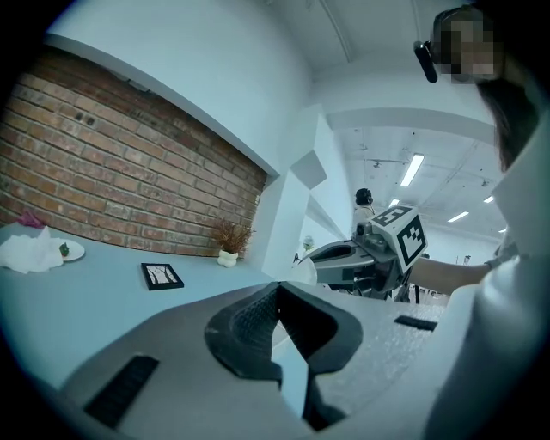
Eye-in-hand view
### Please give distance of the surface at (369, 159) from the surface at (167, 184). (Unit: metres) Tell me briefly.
Straight line: 3.455m.

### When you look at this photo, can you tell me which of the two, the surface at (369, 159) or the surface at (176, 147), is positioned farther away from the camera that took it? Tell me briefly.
The surface at (369, 159), I'd say.

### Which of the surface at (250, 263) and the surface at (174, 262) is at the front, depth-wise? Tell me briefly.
Closer: the surface at (174, 262)

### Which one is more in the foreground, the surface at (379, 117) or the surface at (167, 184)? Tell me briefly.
That's the surface at (167, 184).

